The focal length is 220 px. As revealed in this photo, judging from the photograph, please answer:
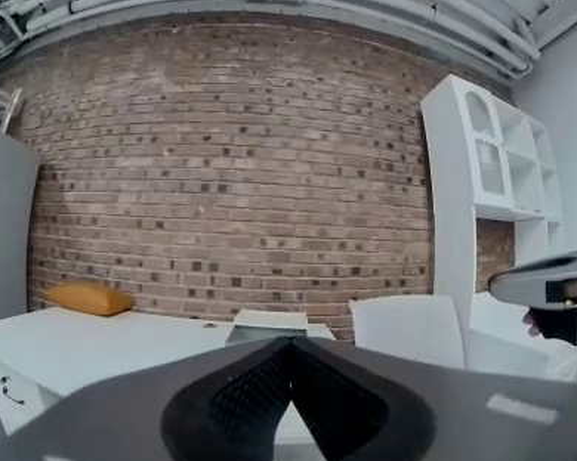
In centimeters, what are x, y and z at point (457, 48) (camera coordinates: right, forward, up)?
(130.7, 118.5, 142.2)

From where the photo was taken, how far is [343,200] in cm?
102.8

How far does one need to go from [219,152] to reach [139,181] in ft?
1.32

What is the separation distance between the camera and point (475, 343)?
2.205 ft

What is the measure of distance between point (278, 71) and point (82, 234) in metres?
1.31

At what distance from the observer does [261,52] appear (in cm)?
106.1

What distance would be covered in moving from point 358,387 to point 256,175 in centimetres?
99.4

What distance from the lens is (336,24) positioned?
115.3 centimetres

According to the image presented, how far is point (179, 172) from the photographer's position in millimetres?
951

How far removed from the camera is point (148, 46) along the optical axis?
38.93 inches

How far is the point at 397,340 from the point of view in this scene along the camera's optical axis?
693 mm

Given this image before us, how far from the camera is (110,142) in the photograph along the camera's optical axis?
920mm

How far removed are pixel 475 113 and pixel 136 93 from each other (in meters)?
1.76

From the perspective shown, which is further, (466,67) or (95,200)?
(466,67)

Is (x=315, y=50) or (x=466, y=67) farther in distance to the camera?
(x=466, y=67)

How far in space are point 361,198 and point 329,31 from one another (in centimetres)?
112.6

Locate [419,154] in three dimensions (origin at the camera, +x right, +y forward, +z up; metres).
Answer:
(0.732, 1.110, 0.428)

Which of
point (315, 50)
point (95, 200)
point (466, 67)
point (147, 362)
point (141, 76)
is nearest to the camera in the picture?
point (147, 362)

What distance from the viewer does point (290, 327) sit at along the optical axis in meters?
0.69

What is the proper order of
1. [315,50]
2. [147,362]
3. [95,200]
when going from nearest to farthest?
[147,362], [95,200], [315,50]

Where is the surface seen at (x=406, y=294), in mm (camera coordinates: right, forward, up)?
(591, 1025, -325)

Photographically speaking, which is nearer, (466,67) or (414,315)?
(414,315)

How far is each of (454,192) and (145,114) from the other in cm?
154.3
